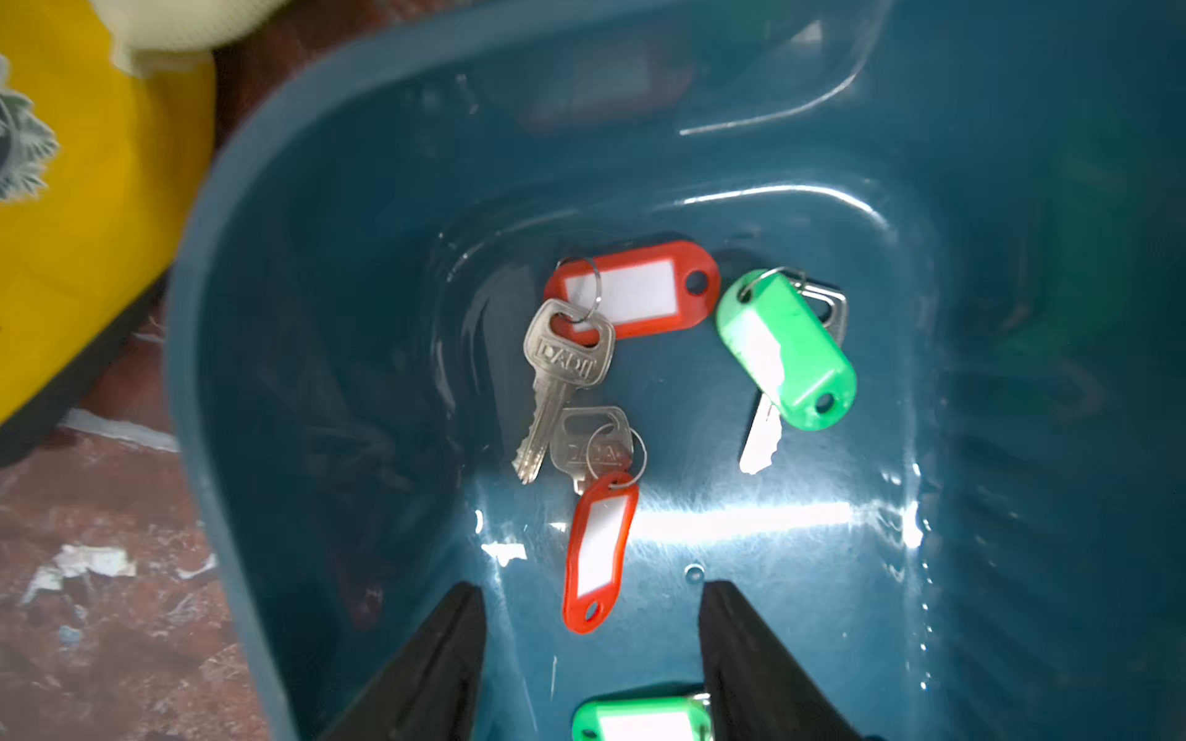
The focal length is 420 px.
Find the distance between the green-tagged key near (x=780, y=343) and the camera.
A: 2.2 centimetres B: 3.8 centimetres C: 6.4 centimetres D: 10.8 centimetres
D

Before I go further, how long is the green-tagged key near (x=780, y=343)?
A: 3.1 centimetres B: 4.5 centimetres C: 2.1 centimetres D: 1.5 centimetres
B

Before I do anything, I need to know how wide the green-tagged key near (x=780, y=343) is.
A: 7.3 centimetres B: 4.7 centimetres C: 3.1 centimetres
C

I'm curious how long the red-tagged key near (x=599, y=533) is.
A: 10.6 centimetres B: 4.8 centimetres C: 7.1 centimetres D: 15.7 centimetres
B

